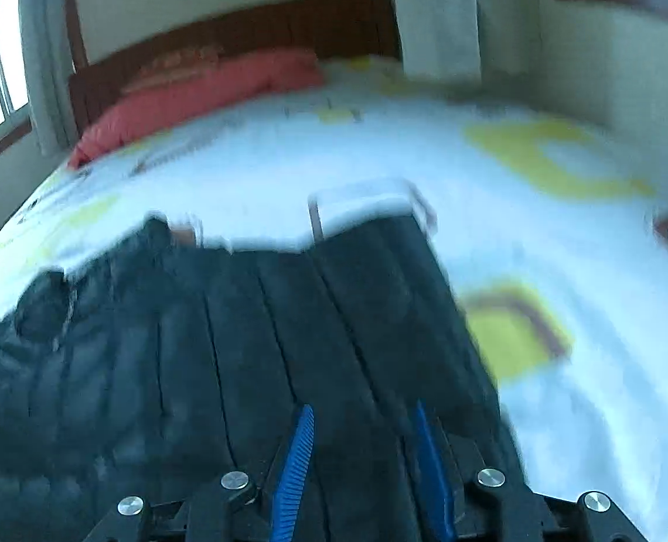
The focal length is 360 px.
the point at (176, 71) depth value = 100.5 centimetres.
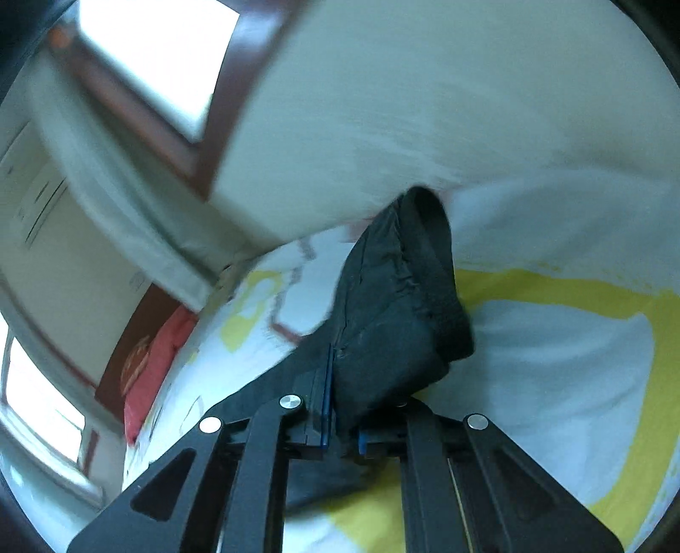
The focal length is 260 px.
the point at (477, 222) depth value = 22.7 centimetres.
